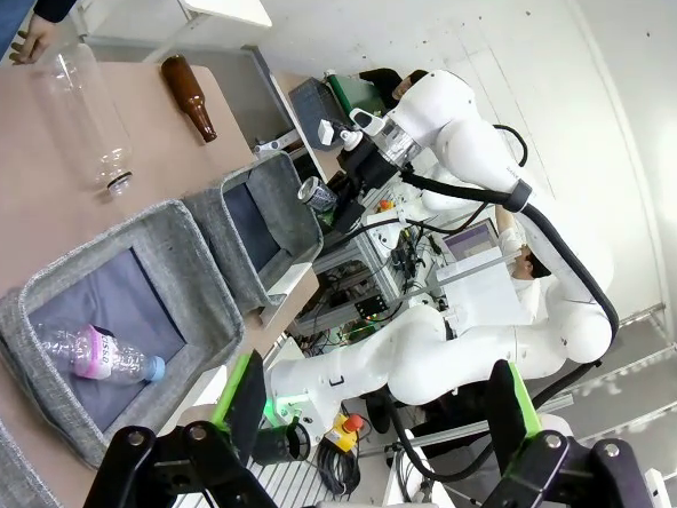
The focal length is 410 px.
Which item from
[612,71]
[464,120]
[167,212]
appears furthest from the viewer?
[612,71]

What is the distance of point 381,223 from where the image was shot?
1.883 meters

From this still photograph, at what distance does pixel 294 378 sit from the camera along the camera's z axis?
883 millimetres

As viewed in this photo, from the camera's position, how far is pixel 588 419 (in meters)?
2.206

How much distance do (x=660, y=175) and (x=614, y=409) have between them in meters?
1.699

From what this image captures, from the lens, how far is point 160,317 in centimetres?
54.4

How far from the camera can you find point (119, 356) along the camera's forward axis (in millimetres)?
415

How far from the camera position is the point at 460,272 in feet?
6.751

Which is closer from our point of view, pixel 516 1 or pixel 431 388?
pixel 431 388

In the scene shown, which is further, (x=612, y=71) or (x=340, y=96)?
(x=612, y=71)

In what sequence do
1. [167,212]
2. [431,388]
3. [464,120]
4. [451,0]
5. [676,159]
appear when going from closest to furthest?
[167,212] < [464,120] < [431,388] < [676,159] < [451,0]

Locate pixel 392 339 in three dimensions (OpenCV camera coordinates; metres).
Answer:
(0.108, 0.169, 0.807)

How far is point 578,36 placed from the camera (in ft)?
8.796

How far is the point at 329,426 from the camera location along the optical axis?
904 millimetres

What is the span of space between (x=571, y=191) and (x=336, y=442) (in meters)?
3.039

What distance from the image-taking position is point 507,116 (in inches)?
122.38

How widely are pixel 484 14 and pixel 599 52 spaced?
1021mm

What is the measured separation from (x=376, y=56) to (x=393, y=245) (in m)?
2.060

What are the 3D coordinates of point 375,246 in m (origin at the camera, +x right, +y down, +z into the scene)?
(0.170, -0.034, 1.900)

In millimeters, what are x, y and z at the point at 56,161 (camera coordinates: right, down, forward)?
(-384, -127, 465)

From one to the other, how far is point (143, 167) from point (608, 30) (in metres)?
3.370

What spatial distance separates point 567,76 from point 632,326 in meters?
2.078

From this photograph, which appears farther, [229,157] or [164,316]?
[229,157]
